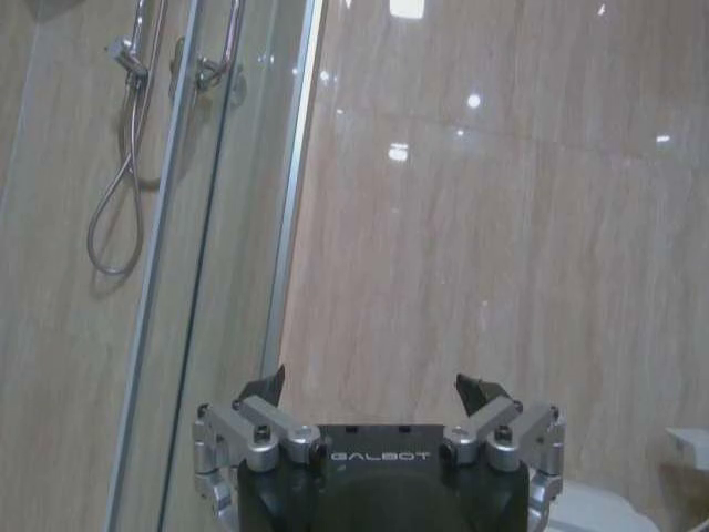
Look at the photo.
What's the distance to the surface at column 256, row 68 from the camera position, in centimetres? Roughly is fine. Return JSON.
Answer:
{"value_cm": 73}
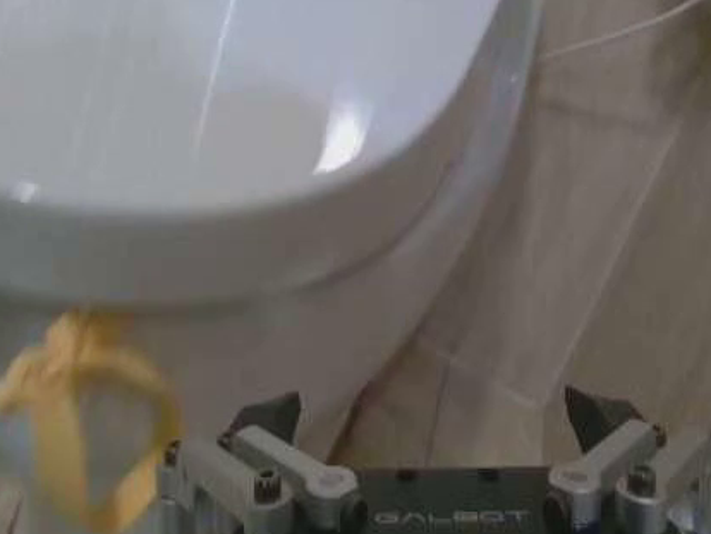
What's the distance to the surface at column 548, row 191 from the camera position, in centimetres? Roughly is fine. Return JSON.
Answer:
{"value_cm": 79}
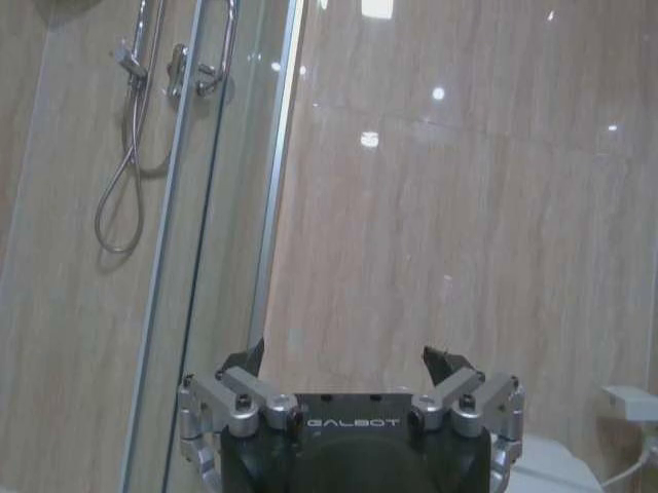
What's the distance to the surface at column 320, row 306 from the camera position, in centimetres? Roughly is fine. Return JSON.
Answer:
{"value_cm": 94}
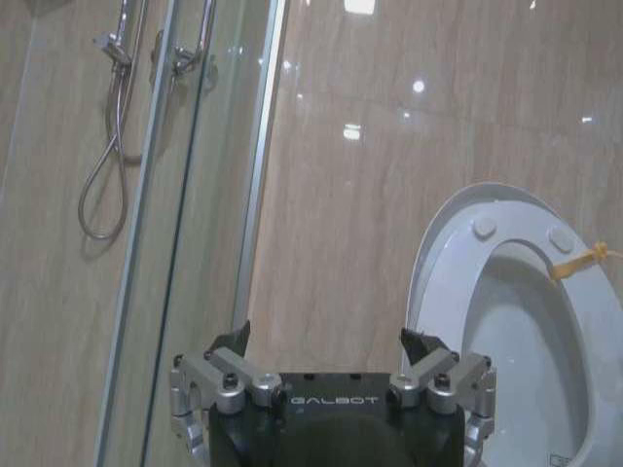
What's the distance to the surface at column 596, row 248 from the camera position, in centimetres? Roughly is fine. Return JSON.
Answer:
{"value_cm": 55}
